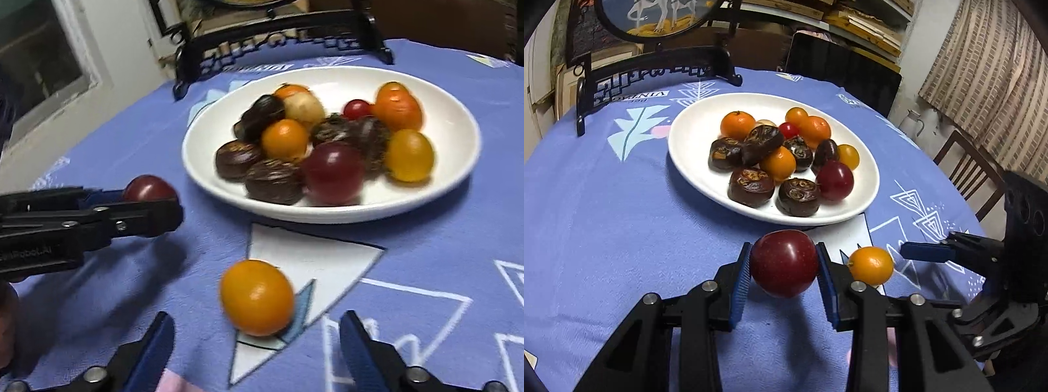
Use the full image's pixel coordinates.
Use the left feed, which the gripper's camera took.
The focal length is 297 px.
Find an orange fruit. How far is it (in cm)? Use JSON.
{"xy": [257, 297], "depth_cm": 13.1}
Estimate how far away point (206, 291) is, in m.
0.17
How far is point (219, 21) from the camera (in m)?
1.18
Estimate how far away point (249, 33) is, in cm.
44.2
